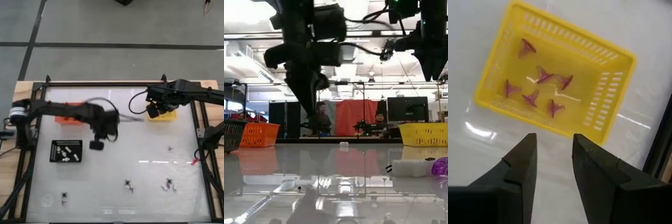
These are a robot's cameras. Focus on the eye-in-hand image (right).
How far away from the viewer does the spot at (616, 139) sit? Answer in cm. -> Depth: 31cm.
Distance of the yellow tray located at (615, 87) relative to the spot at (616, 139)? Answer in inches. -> My estimate is 4in.
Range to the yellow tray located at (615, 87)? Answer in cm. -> I'd say 25cm.
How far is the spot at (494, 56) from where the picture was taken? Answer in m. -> Around 0.20m.
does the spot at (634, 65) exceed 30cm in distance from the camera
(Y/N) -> N.
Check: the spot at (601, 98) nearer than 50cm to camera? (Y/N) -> Y.
